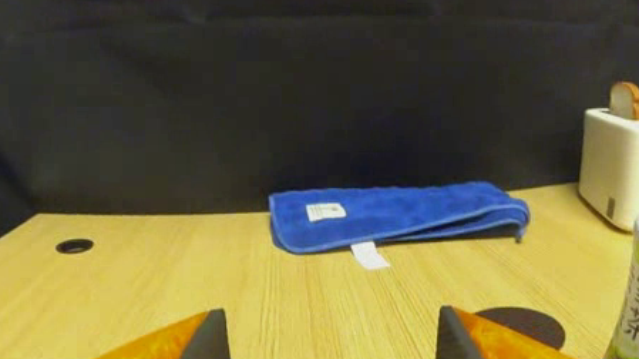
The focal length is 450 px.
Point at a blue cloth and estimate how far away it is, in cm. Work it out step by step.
Position in the image: (393, 212)
Opposite edges: (272, 223), (526, 208)
Size in the image = √((526 − 272)² + (223 − 208)²) = 254 px
True size ≈ 33.9 cm
Depth = focal length × true size ÷ size in the image = 450 × 33.9 ÷ 254 = 60.1 cm
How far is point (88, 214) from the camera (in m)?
0.653
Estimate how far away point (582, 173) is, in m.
0.634
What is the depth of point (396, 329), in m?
0.371
